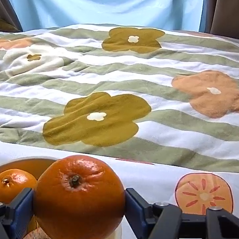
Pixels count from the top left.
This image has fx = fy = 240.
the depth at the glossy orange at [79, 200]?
11.3 cm
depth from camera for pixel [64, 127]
66.5 cm
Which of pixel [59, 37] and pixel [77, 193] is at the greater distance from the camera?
Pixel [59, 37]
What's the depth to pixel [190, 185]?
31.0 cm
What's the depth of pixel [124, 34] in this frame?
111.8 cm
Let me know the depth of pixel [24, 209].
10.4 cm
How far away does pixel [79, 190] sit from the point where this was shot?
11.6 cm
